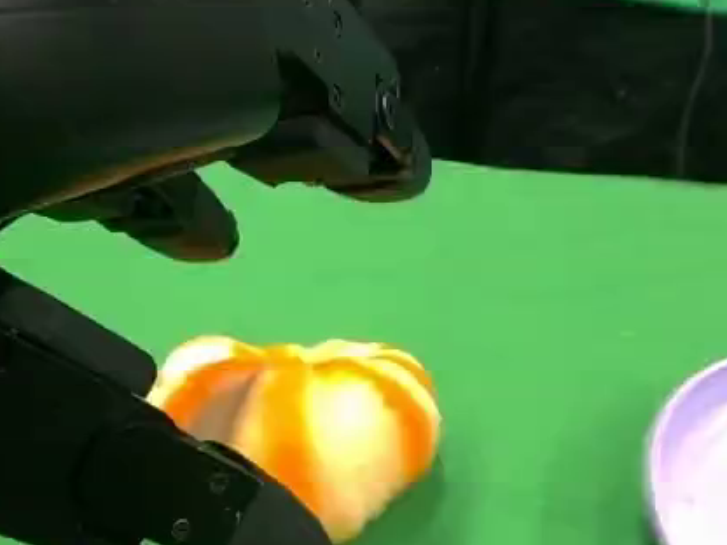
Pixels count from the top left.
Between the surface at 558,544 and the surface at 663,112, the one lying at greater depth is the surface at 663,112.
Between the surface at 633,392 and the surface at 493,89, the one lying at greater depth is the surface at 493,89.
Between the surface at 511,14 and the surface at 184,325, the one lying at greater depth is the surface at 511,14.
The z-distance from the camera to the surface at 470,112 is 82 centimeters.
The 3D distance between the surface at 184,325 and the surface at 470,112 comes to 58 centimeters.
